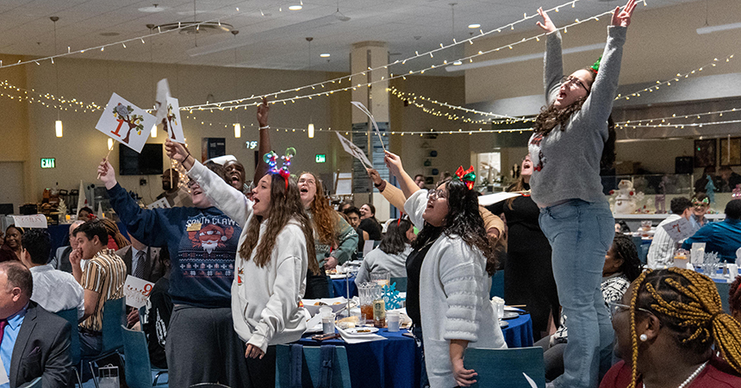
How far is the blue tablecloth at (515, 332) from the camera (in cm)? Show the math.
Edge pixels: (519, 314), (519, 347)
Actual size ~ 19.0 cm
Apparent size = 347 - 314 = 33 px
Focal length ~ 680 px
Distance from the camera = focal length * actual size / apparent size = 680 * 19.0 / 33 = 391.5 cm
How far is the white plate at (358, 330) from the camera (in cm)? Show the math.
Edge pixels: (343, 329), (378, 329)
Actual size ~ 19.6 cm
Apparent size = 378 - 343 = 35 px
Distance from the camera = focal length * actual size / apparent size = 680 * 19.6 / 35 = 380.8 cm
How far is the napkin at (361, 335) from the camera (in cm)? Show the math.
Edge pixels: (340, 336), (386, 338)
Actual size ~ 24.0 cm
Apparent size = sqrt((386 - 340)**2 + (338 - 336)**2) = 46 px
Distance from the camera = focal length * actual size / apparent size = 680 * 24.0 / 46 = 354.8 cm
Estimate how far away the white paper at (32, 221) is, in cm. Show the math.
Edge pixels: (14, 221), (47, 221)
Actual size ~ 33.4 cm
Apparent size = 47 - 14 = 33 px
Distance from the camera = focal length * actual size / apparent size = 680 * 33.4 / 33 = 688.2 cm
